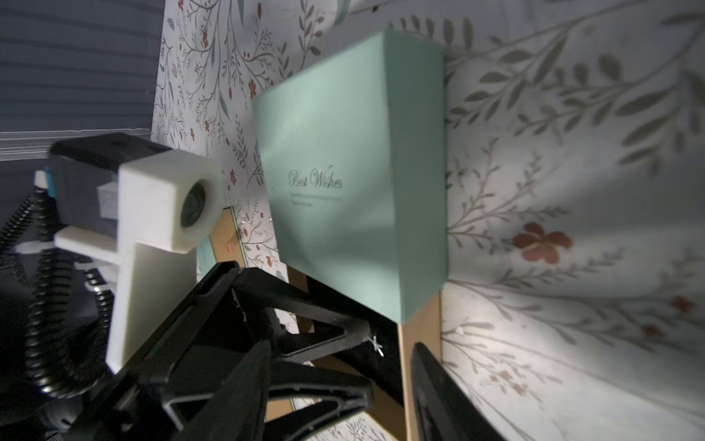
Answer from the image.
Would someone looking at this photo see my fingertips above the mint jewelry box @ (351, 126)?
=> no
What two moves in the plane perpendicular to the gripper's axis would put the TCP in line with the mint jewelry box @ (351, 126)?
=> 0.2 centimeters to the right, 7.5 centimeters up
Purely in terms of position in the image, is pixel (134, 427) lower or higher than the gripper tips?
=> lower
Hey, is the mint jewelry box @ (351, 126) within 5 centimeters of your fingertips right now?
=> no
